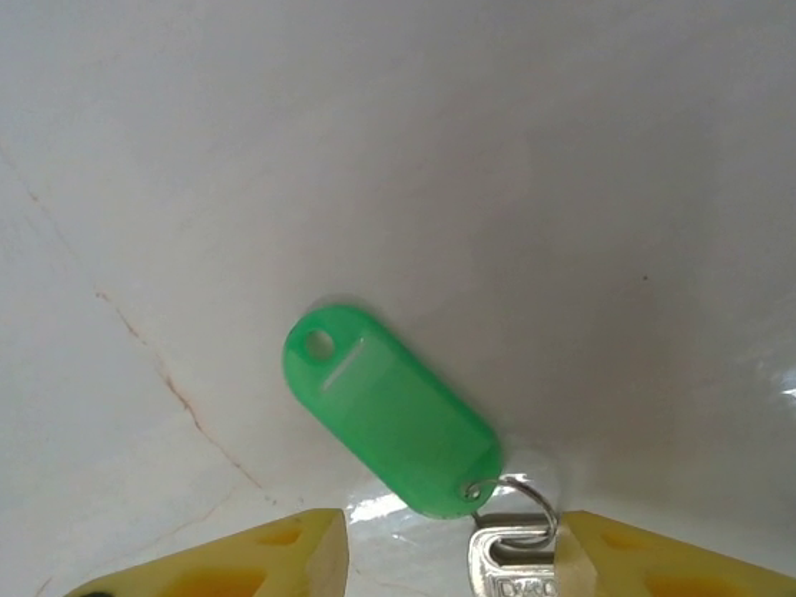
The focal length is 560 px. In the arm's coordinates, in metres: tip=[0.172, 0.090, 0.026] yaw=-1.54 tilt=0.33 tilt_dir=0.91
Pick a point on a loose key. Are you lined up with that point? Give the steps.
Loose key: pixel (511, 567)
Where the gripper would land: (466, 505)
Gap right in the image ≈ 0.009 m
Gap up in the image ≈ -0.014 m
Image right, in the arm's axes = (cos(yaw), sin(yaw)) = (cos(-1.54), sin(-1.54)) = (0.031, -1.000)
Image up, in the arm's axes = (-sin(yaw), cos(yaw)) = (1.000, 0.031)
Move = gap right * image right + gap up * image up = 0.009 * (0.031, -1.000) + (-0.014) * (1.000, 0.031) = (-0.014, -0.009) m
Target = tip + move = (0.172, 0.090) + (-0.014, -0.009) = (0.158, 0.081) m
Length of the move = sqrt((-0.014)^2 + (-0.009)^2) = 0.017 m
Lined up (within 0.02 m)? 0.017 < 0.02, so yes
